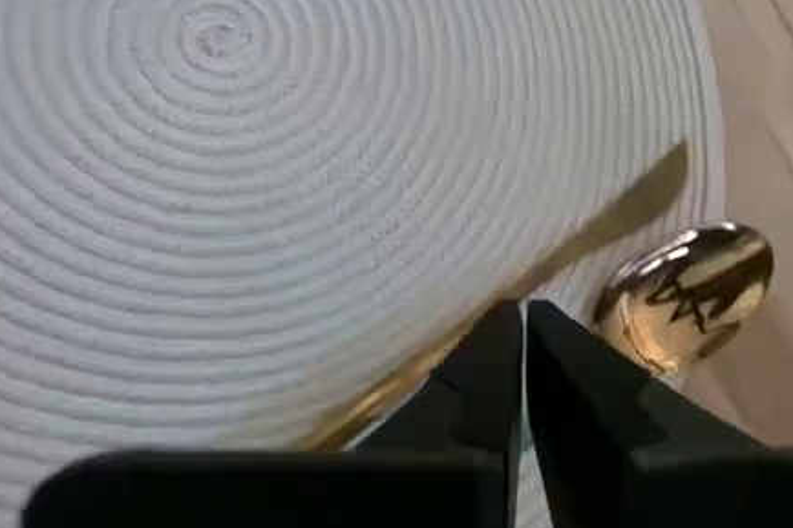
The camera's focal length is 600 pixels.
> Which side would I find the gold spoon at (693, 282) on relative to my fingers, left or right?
right
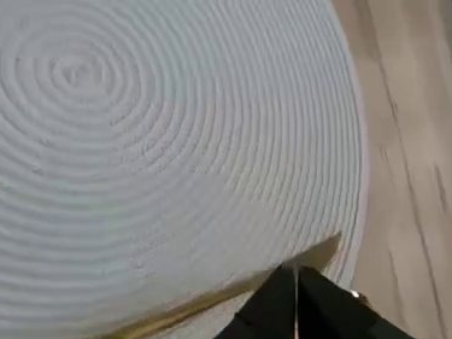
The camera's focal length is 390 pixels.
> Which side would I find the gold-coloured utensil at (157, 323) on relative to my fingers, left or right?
left
